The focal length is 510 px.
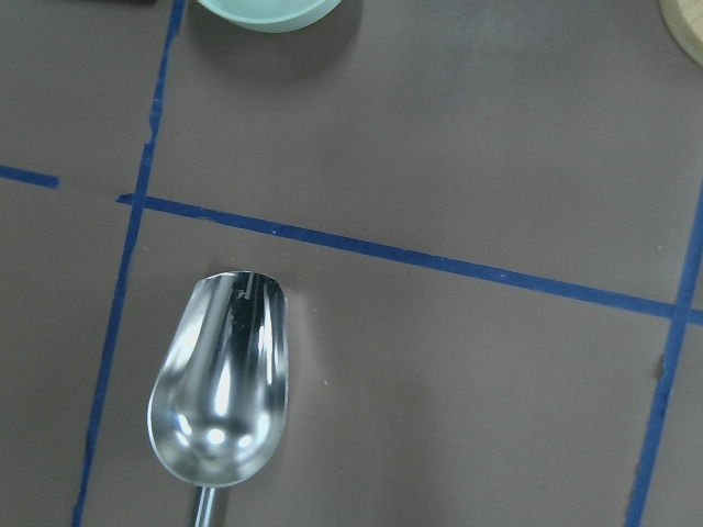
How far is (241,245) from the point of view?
0.387m

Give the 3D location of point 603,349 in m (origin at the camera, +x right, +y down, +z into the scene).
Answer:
(0.172, 0.060, 0.348)

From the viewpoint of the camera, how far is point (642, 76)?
0.344 m

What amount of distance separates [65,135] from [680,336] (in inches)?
18.96

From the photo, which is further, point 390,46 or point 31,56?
point 31,56

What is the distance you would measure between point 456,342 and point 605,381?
0.339 feet

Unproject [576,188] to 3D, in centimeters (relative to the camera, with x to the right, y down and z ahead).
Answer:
(15.4, -5.1, 35.0)

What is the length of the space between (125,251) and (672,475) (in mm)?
428

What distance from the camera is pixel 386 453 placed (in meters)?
0.371

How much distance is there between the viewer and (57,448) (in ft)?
1.347

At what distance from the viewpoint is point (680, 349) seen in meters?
0.340

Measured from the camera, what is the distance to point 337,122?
375mm

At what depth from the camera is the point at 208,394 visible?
1.198ft

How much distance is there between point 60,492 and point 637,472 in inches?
17.24

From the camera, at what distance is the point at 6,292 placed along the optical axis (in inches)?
16.42

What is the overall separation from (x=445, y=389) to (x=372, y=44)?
256 mm

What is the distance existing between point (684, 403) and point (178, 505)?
0.376 metres

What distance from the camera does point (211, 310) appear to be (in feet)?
1.235

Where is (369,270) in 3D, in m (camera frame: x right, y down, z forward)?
(0.012, 0.006, 0.372)

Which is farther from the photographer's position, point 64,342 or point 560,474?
point 64,342

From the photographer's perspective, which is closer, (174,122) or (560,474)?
(560,474)
